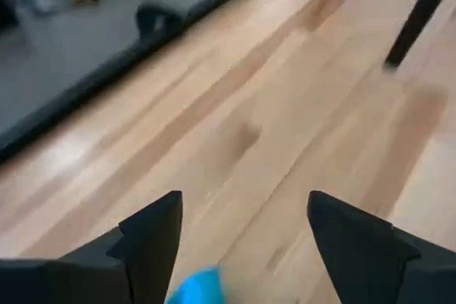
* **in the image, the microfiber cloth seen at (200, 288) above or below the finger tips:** below
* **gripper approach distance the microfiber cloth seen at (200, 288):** 2.2 in
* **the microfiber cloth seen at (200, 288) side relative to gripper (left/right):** left
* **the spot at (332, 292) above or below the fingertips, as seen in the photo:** below
